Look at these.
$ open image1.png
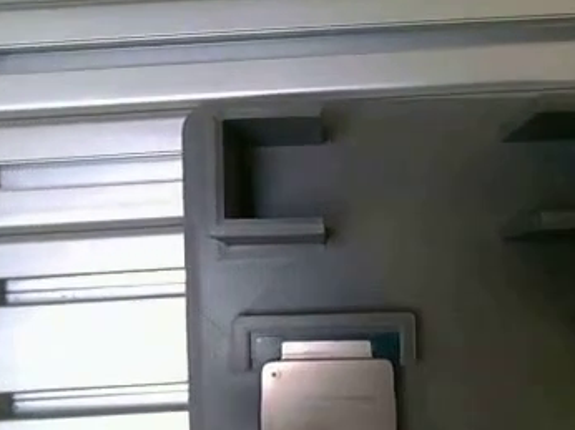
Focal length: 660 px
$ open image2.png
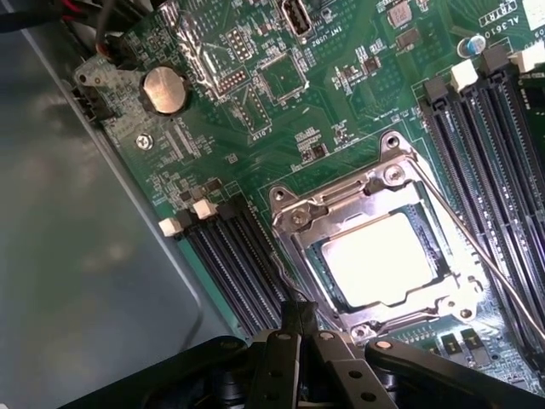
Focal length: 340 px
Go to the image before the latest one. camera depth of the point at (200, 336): 21.4 centimetres
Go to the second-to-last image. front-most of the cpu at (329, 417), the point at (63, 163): the cpu at (329, 417)
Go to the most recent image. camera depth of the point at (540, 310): 15.7 centimetres
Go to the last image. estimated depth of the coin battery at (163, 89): 14.9 centimetres
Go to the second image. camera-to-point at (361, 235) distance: 15.4 centimetres
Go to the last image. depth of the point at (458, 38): 12.9 centimetres
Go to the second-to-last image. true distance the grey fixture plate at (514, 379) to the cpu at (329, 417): 6.4 centimetres
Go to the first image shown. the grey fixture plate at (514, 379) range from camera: 20.7 centimetres
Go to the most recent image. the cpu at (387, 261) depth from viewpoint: 15.6 centimetres
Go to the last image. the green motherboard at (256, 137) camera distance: 15.5 centimetres
